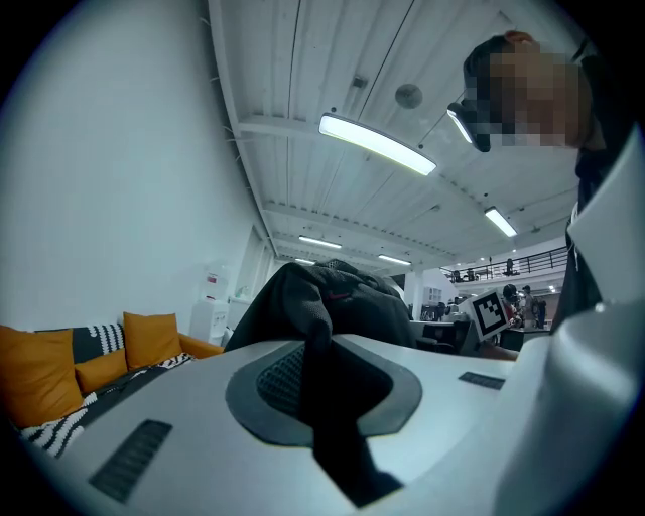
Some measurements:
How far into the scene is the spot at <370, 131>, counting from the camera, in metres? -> 1.03
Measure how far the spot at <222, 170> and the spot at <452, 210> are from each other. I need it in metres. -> 3.14
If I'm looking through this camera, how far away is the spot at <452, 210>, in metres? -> 1.84
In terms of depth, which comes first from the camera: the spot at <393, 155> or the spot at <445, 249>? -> spot at <393, 155>
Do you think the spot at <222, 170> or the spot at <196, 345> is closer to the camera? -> spot at <196, 345>
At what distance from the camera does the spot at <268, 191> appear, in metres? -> 2.79
